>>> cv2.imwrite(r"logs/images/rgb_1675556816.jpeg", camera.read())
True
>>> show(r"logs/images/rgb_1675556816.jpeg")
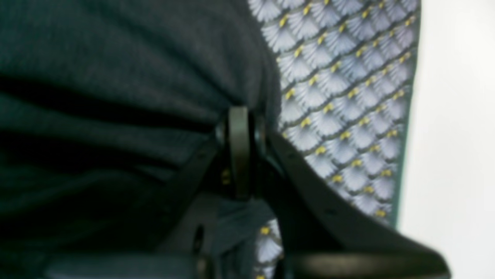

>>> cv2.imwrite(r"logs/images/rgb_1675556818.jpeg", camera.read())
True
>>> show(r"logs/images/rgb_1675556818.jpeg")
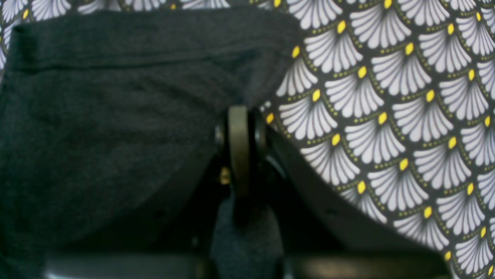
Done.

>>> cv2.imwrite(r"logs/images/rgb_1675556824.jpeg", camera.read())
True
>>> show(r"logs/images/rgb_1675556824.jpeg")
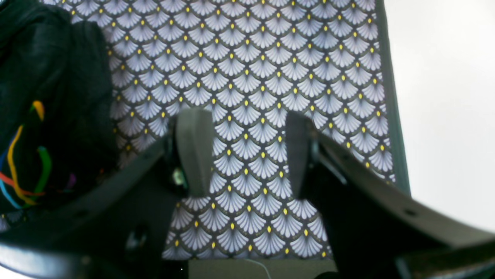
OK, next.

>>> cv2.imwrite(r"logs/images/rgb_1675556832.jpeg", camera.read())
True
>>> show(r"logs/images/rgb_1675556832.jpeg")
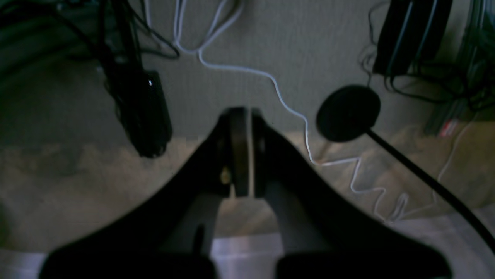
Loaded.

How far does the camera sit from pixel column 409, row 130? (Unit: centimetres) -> 76.4 centimeters
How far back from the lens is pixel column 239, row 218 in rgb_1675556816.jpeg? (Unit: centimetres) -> 15.1 centimeters
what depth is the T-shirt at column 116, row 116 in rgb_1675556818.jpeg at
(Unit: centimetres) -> 11.8 centimeters
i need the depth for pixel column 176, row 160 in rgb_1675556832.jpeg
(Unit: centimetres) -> 68.5 centimeters
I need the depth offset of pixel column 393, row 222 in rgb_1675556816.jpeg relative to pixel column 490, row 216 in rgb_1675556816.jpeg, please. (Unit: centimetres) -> -4.6 centimeters
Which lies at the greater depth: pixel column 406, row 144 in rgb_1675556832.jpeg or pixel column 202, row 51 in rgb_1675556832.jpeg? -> pixel column 406, row 144 in rgb_1675556832.jpeg
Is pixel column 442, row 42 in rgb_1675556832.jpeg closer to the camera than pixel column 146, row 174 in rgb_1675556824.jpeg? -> no
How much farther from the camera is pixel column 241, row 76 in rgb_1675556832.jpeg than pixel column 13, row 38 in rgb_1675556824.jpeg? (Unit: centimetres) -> 33.6 centimeters
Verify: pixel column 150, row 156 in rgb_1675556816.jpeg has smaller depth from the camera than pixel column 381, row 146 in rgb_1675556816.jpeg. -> yes
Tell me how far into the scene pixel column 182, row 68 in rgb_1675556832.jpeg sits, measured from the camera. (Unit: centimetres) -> 52.6 centimeters
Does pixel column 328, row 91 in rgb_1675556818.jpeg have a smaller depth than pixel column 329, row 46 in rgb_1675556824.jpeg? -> yes
